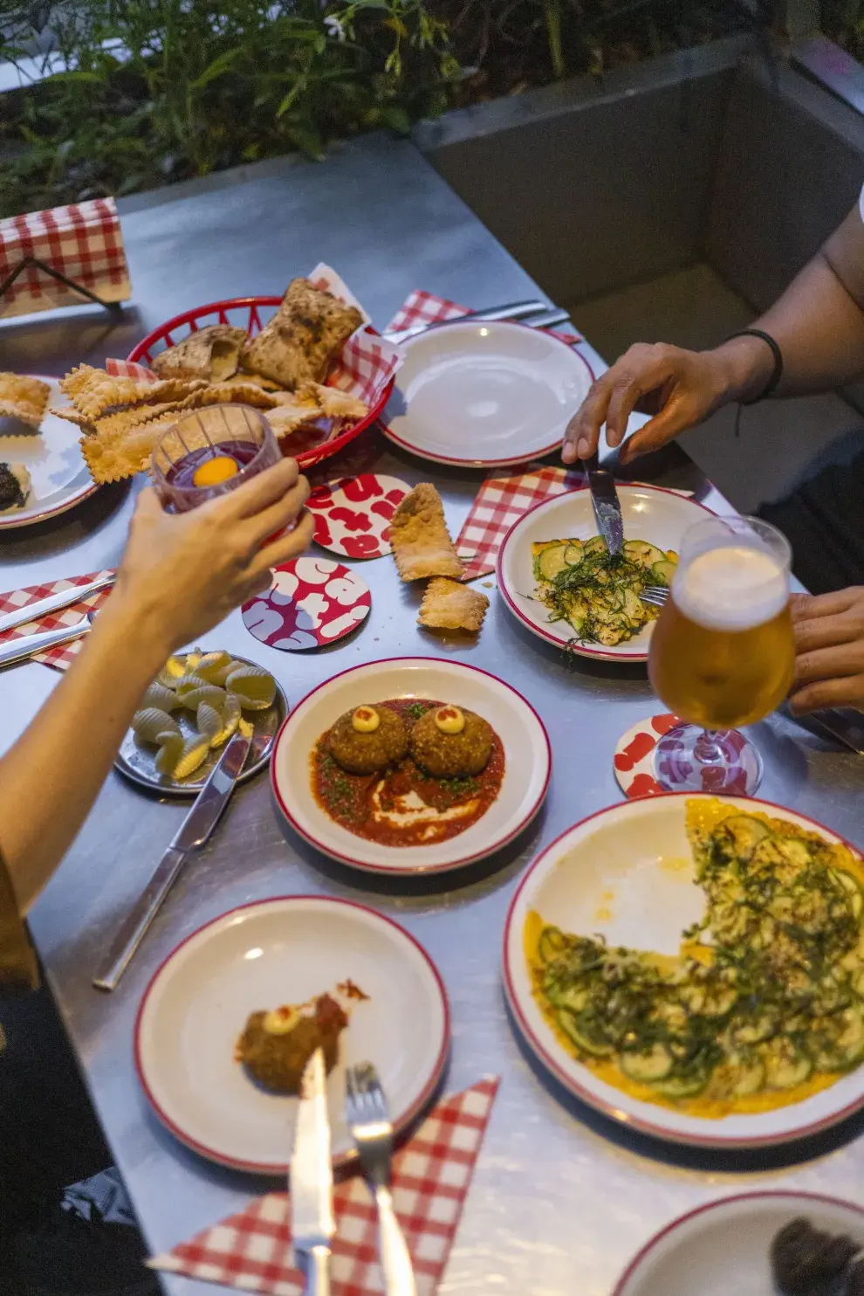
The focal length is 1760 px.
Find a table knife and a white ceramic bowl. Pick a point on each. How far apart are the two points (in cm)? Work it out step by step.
Table knife: pixel (174, 861), depth ≈ 111.2 cm
White ceramic bowl: pixel (275, 979), depth ≈ 105.1 cm
Gap across the image ≈ 9.3 cm
Depth gap = 111.2 - 105.1 = 6.1 cm
Total distance = √(gap across the image² + depth gap²) = √(9.3² + 6.1²) = 11.1 cm
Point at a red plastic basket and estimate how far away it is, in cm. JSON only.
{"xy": [251, 326], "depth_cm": 149.6}
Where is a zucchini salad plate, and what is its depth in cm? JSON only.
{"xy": [586, 569], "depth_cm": 125.8}
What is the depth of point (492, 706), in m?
1.176
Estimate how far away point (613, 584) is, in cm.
125.3
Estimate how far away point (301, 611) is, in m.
1.273
